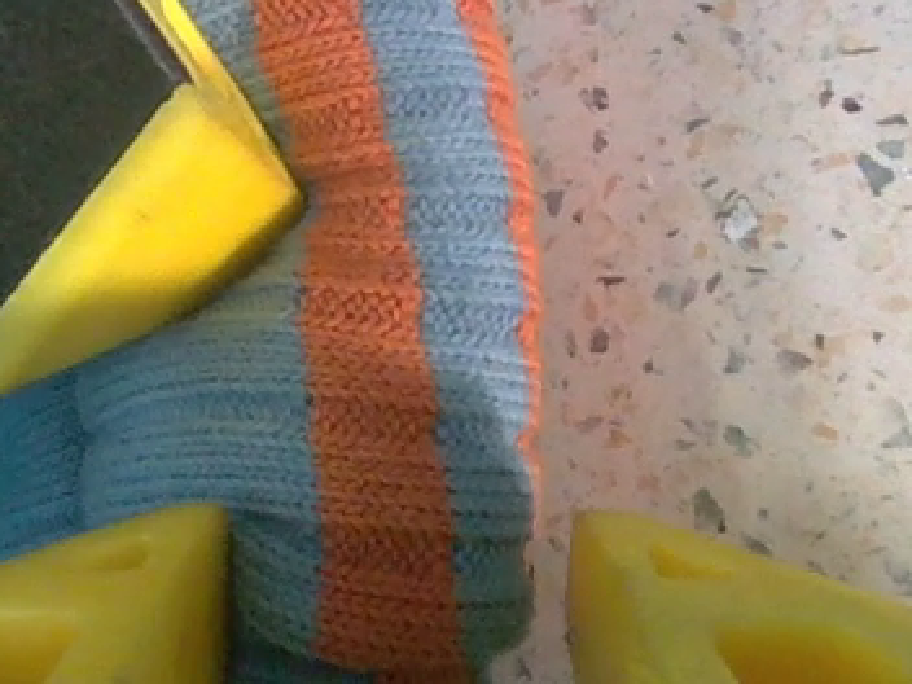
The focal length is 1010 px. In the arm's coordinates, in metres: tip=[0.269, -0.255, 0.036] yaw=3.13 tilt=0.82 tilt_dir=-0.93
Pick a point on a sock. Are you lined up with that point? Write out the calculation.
Sock: pixel (345, 397)
Going straight down, the gripper lands at: (397, 566)
Error right in the image ≈ -0.001 m
Error up in the image ≈ 0.015 m
Image right, in the arm's axes = (cos(yaw), sin(yaw)) = (cos(3.13), sin(3.13)) = (-1.000, 0.012)
Image up, in the arm's axes = (-sin(yaw), cos(yaw)) = (-0.012, -1.000)
Move = error right × image right + error up × image up = -0.001 × (-1.000, 0.012) + 0.015 × (-0.012, -1.000) = (0.001, -0.015) m
New position = tip + move = (0.269, -0.255) + (0.001, -0.015) = (0.270, -0.270) m
Length of the move = √(0.001² + (-0.015)²) = 0.015 m
Lined up (within 0.02 m)? 0.015 < 0.02, so yes
